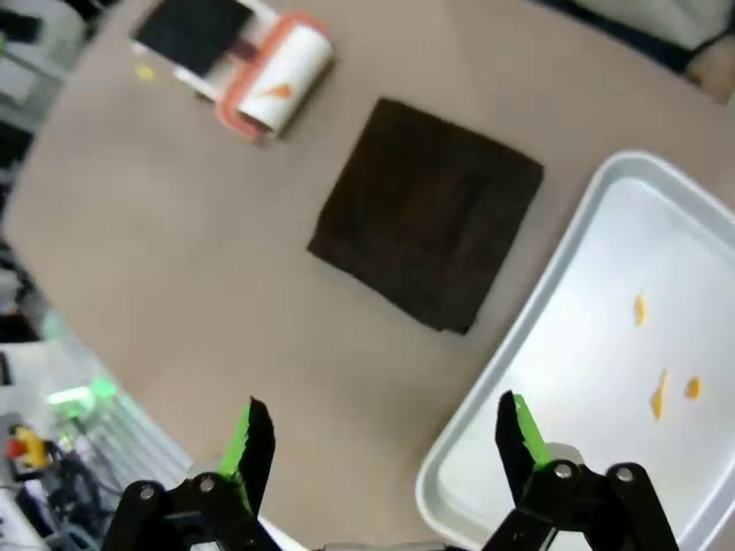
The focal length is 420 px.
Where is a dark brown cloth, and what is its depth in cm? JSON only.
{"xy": [427, 211], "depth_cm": 34.5}
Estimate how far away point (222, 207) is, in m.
0.410
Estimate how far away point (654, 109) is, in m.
0.312
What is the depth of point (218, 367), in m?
0.392
